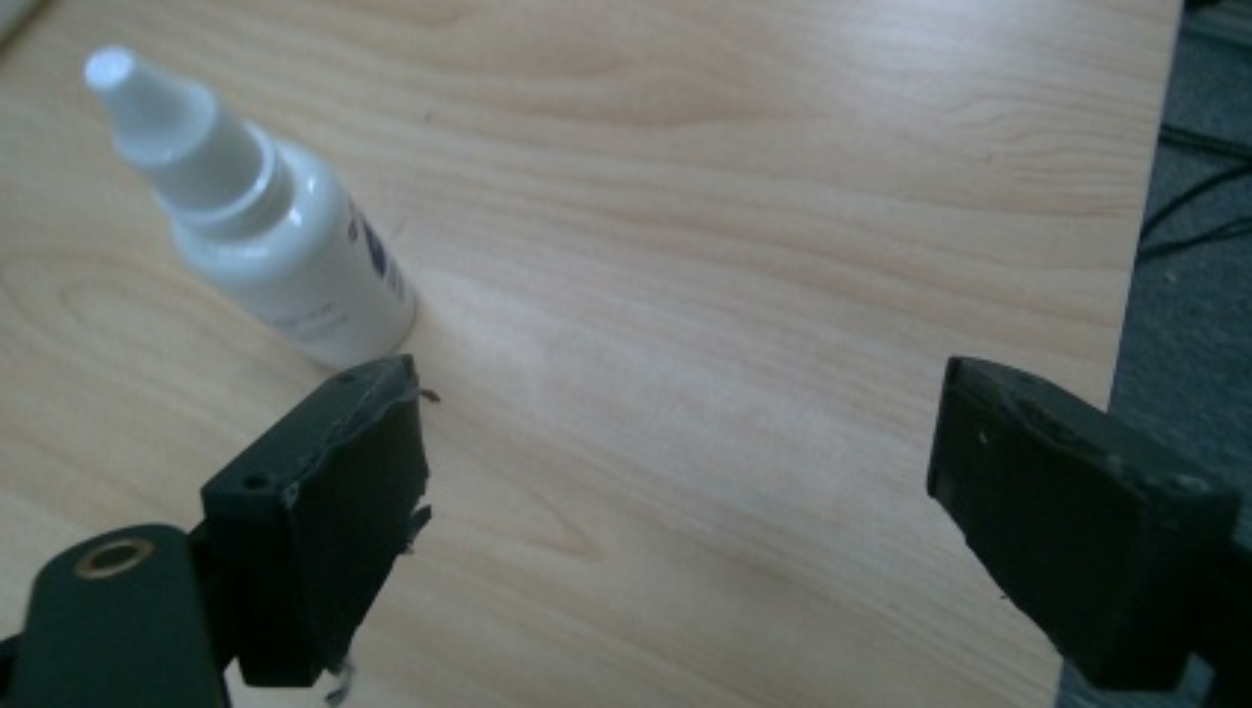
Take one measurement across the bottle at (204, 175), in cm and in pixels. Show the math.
Real size ~ 7.6 cm
Edge pixels: (92, 93), (409, 326)
Size in the image = sqrt((409 - 92)**2 + (326 - 93)**2) = 393 px
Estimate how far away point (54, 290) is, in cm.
16.5
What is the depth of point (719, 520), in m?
0.14
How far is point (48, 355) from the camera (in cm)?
15.9
